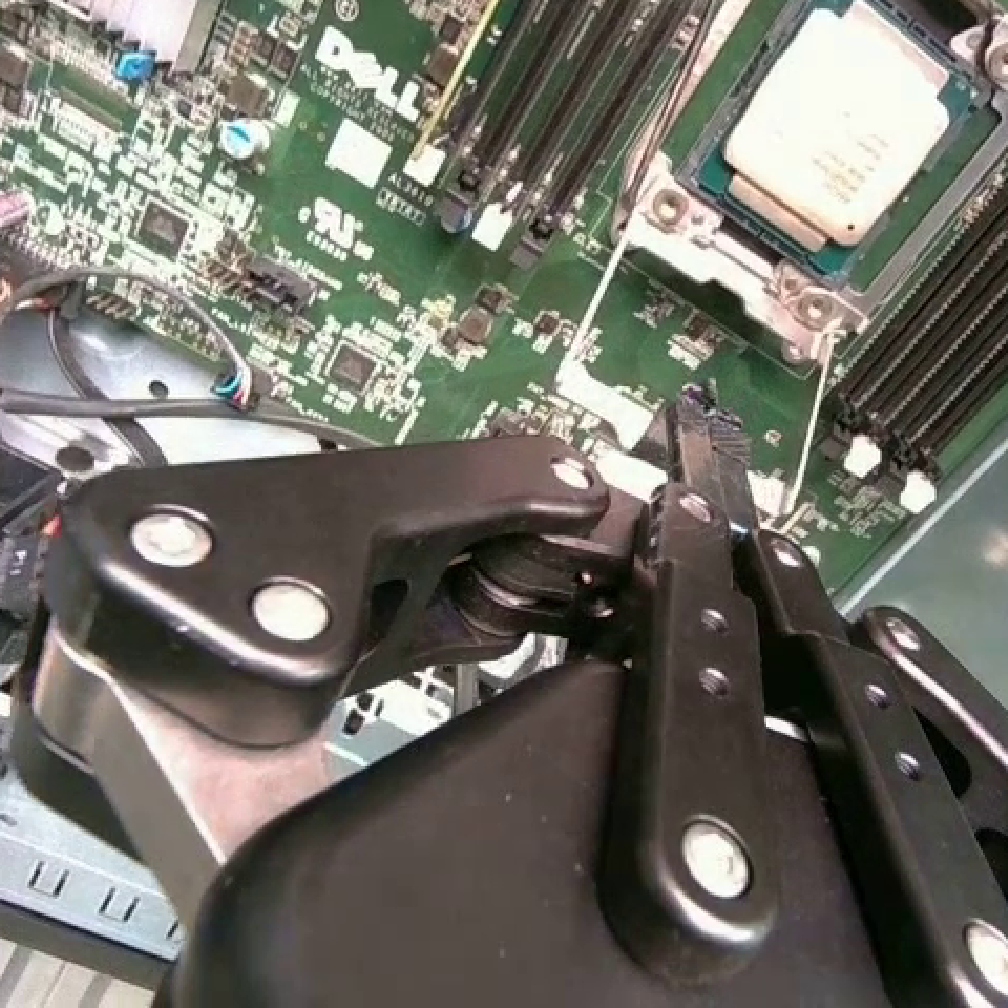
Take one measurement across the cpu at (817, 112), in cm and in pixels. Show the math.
Real size ≈ 4.2 cm
Edge pixels: (767, 76), (911, 178)
Apparent size = √((911 − 767)² + (178 − 76)²) = 176 px
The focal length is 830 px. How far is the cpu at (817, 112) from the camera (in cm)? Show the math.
Depth = focal length × real size / apparent size = 830 × 4.2 / 176 = 19.8 cm
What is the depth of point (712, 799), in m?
0.068
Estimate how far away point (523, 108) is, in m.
0.198
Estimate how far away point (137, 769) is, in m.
0.065
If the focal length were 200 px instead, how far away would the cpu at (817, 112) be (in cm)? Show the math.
Depth = focal length × real size / apparent size = 200 × 4.2 / 176 = 4.8 cm
